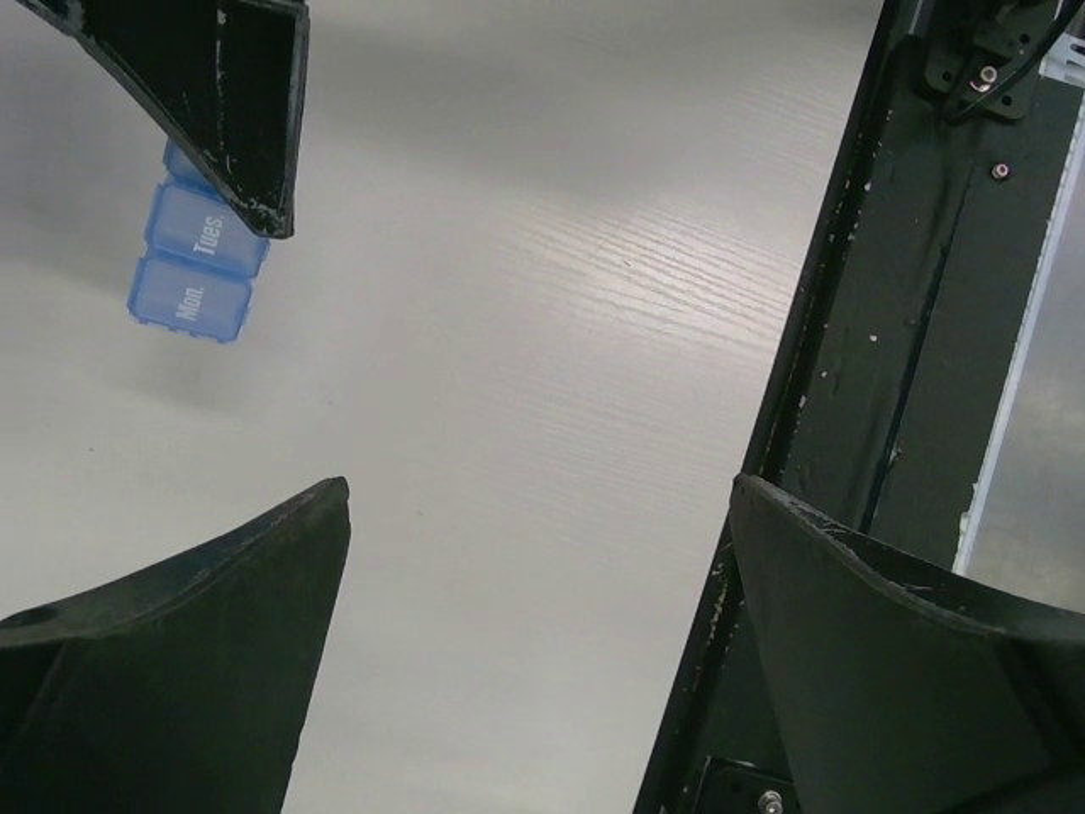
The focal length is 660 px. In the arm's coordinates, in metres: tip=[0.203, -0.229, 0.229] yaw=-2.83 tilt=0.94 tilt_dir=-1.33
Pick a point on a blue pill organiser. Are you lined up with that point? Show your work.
Blue pill organiser: at (200, 263)
Going straight down, the gripper lands at: (510, 465)
Offset right in the picture: about -0.121 m
Offset up in the picture: about 0.080 m
Picture right, in the arm's axes = (cos(yaw), sin(yaw)) = (cos(-2.83), sin(-2.83)) = (-0.952, -0.307)
Picture up, in the arm's axes = (-sin(yaw), cos(yaw)) = (0.307, -0.952)
Move = offset right * picture right + offset up * picture up = -0.121 * (-0.952, -0.307) + 0.080 * (0.307, -0.952) = (0.140, -0.039) m
Goal = tip + move = (0.203, -0.229) + (0.140, -0.039) = (0.343, -0.268) m
Distance to move = sqrt(0.140^2 + (-0.039)^2) = 0.145 m
Lined up (within 0.02 m)? 0.145 >= 0.02, so no
